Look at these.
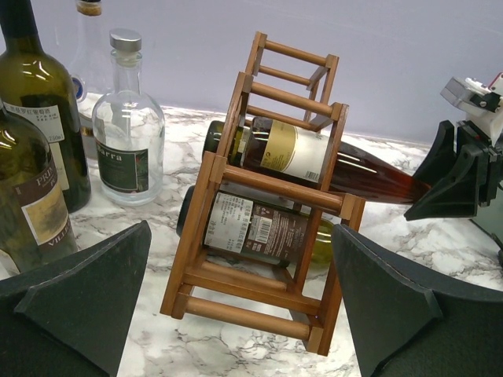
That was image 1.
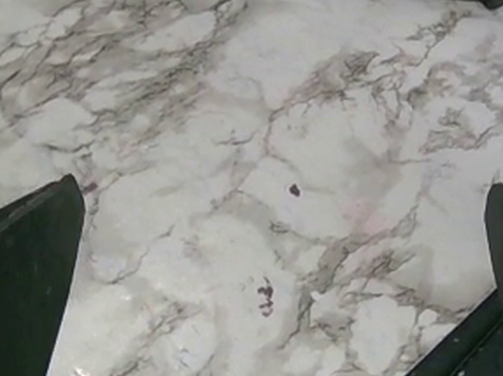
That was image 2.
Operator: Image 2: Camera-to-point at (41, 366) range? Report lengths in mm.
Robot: 136
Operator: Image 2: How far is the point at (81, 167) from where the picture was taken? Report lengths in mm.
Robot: 443
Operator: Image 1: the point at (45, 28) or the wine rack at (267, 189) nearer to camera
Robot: wine rack at (267, 189)
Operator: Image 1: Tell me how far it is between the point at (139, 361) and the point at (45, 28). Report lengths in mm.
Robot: 592
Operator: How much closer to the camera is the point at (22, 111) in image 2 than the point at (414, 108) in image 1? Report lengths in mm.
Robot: 346
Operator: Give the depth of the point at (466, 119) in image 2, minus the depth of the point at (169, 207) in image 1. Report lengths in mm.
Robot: 84
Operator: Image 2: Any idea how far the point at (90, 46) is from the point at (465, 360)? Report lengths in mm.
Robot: 337
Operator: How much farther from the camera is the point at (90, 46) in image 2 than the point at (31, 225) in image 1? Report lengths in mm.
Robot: 205
